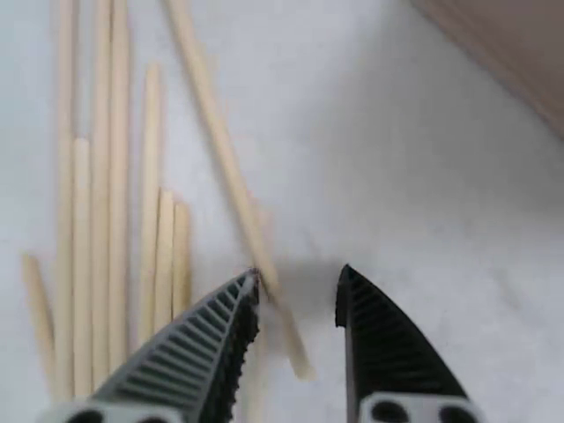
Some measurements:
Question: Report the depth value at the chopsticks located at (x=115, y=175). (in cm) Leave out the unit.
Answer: 14.4

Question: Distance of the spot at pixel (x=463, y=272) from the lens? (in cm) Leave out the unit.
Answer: 14.2

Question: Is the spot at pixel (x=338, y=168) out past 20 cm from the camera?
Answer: No

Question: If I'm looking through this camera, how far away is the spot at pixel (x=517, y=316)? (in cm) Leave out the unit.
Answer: 14.4

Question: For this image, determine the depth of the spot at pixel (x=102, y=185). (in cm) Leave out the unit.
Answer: 14.6

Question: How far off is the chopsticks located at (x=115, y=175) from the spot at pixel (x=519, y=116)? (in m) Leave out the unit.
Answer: 0.138

